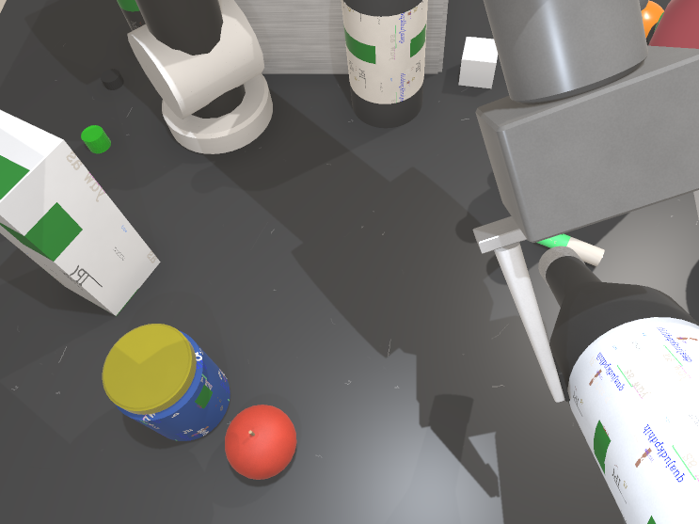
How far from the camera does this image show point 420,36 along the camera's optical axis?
56.8 centimetres

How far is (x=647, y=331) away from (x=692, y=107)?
103 mm

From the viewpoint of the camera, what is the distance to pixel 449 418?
491 millimetres

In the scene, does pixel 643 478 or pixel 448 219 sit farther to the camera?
pixel 448 219

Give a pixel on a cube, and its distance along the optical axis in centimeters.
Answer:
(478, 62), 64.8 centimeters

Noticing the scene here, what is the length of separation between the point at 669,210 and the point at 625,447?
44.6cm

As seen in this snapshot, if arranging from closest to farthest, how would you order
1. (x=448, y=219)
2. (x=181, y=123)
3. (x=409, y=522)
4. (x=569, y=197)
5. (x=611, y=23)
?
(x=611, y=23)
(x=569, y=197)
(x=409, y=522)
(x=448, y=219)
(x=181, y=123)

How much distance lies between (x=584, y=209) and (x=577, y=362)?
0.093 meters

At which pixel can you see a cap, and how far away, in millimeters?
(96,139), 660 millimeters

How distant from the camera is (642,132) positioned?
198 mm

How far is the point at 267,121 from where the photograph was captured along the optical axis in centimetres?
67.0

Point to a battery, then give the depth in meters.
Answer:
(579, 246), 0.543 meters

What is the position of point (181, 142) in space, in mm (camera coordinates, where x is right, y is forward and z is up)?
(-203, 662, 144)

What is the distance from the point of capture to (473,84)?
0.678 metres

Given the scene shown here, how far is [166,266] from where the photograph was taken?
0.591 meters

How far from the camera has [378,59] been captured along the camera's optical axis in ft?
1.874

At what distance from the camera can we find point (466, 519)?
451mm

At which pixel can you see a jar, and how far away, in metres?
(166, 382), 0.416 metres

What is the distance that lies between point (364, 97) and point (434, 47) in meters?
0.117

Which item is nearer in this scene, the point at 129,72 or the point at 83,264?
the point at 83,264

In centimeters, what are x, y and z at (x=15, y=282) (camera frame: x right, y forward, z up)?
(-36.1, 59.7, -2.2)
